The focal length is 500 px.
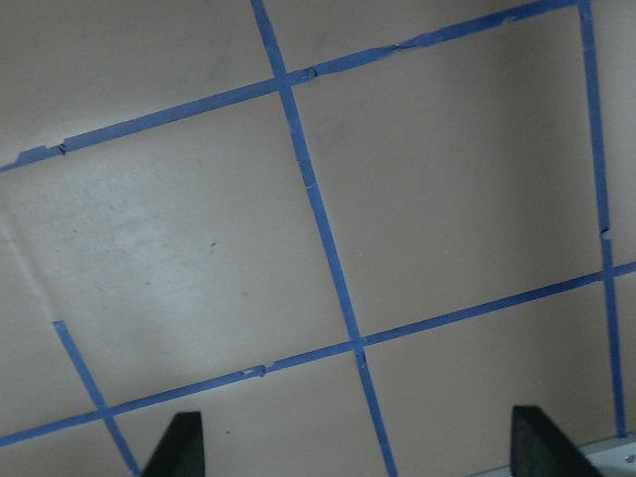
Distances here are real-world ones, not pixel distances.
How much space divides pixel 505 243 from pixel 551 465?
1.141 feet

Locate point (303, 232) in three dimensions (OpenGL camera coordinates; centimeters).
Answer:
(-1.3, 0.5, -42.9)

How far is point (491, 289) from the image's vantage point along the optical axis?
18.09 inches

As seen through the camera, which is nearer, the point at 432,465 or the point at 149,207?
the point at 149,207

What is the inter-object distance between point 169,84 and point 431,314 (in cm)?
29.8

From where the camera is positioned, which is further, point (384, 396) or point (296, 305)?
point (384, 396)

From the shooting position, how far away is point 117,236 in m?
0.420

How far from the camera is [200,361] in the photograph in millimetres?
464

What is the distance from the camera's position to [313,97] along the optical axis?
392mm

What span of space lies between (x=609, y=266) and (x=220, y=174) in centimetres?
35.8

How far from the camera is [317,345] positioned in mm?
467

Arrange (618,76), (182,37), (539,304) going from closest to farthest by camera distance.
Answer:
(182,37) → (618,76) → (539,304)

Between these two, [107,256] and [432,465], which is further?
[432,465]

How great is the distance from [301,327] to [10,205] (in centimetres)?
26.2

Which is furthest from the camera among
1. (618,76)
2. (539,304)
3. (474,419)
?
(474,419)

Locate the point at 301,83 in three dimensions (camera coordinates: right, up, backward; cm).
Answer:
(-1.3, 12.0, -38.8)

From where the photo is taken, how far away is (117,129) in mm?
391

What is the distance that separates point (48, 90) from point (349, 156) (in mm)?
235

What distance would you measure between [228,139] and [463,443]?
1.252ft

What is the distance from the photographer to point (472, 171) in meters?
0.421

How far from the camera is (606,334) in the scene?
0.484 meters

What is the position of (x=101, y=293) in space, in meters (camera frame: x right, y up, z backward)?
(-0.186, -0.047, -0.436)

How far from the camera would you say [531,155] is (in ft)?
1.376
